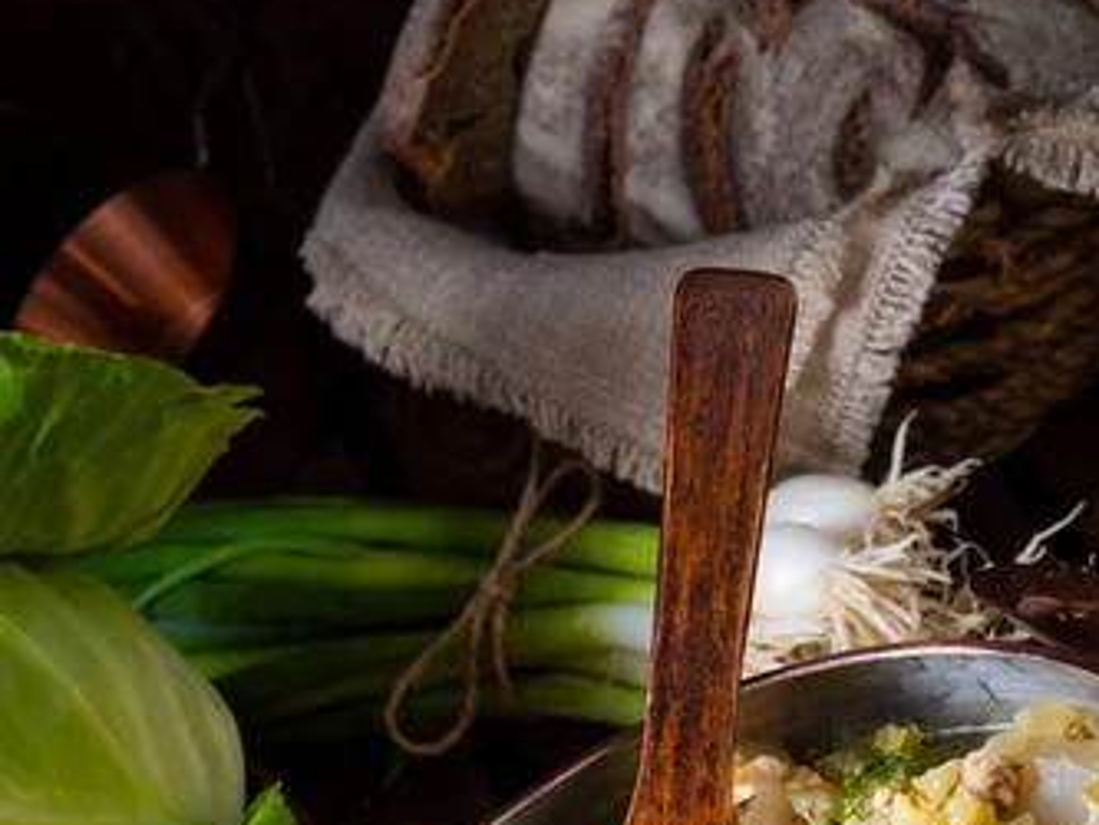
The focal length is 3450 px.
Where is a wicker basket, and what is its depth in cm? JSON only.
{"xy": [1024, 318], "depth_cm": 91.1}
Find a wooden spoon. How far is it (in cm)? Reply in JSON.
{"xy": [688, 661], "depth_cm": 71.7}
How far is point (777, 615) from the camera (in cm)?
90.1
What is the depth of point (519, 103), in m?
1.022
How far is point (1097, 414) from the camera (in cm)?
98.3
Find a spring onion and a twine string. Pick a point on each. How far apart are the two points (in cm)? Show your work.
Spring onion: pixel (552, 625), depth ≈ 93.8 cm
Twine string: pixel (490, 605), depth ≈ 93.7 cm
Gap across the image ≈ 1.8 cm
Depth gap = 93.8 - 93.7 = 0.1 cm
Total distance = √(gap across the image² + depth gap²) = √(1.8² + 0.1²) = 1.8 cm
